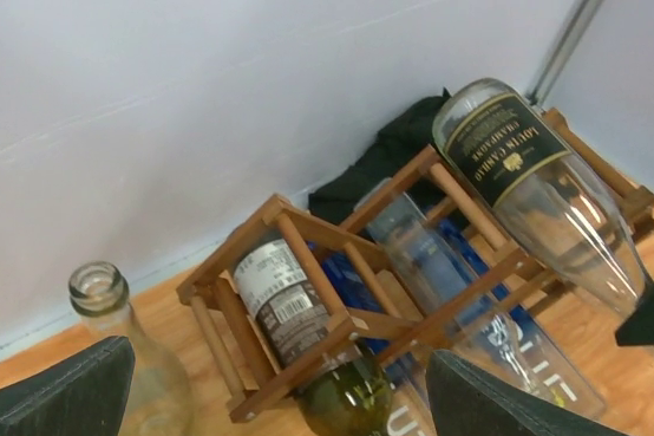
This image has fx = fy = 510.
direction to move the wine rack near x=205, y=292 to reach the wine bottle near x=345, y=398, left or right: right
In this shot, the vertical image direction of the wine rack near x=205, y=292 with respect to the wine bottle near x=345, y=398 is up.
